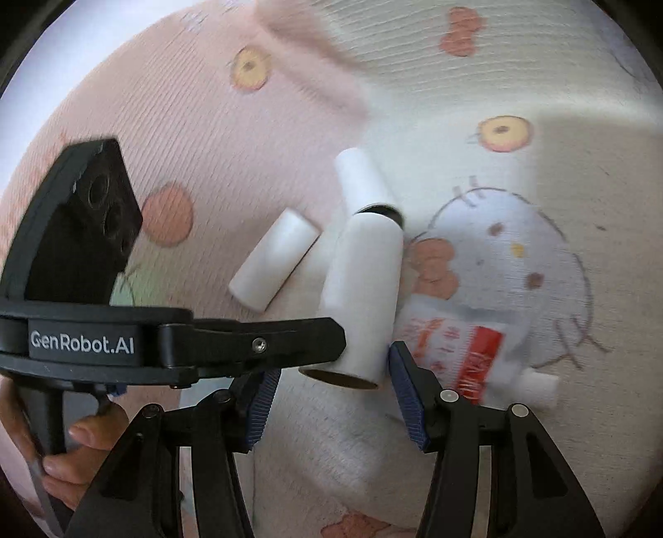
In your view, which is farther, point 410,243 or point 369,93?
point 369,93

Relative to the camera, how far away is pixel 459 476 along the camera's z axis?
40 millimetres

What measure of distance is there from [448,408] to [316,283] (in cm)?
14.5

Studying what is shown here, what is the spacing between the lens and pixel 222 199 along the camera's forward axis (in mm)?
207

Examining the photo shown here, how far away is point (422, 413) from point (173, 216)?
229mm

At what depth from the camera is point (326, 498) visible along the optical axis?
12.5 centimetres

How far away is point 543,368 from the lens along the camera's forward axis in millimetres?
89

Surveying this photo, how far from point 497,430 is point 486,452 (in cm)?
3.1

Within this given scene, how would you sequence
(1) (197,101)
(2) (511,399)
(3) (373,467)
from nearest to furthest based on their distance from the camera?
(2) (511,399) → (3) (373,467) → (1) (197,101)

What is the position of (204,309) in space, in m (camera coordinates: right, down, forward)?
(-0.116, 0.028, 0.208)

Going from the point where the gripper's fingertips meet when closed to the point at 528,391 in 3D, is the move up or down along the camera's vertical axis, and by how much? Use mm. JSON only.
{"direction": "down", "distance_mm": 19}

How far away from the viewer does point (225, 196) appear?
208 millimetres

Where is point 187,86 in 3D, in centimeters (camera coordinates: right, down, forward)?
(-14.5, -19.1, 16.8)

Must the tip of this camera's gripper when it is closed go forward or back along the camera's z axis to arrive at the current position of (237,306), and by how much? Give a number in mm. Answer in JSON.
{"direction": "forward", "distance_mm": 92}

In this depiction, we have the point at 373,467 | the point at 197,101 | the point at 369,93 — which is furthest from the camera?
the point at 369,93

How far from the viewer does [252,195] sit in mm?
220

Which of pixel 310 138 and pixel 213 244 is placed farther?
pixel 310 138

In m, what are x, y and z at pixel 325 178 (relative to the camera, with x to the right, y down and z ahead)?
(-0.007, -0.103, 0.247)

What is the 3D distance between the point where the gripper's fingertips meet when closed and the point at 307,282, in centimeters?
8.6

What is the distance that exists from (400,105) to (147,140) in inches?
10.47

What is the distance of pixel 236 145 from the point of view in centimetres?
20.5

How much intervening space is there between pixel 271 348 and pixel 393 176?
0.208 meters

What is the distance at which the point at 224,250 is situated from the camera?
0.700ft

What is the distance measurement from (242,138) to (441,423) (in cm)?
25.8

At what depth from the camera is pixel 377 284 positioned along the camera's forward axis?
123 millimetres

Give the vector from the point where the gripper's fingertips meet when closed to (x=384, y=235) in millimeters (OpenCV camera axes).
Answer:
(27, -61, 8)
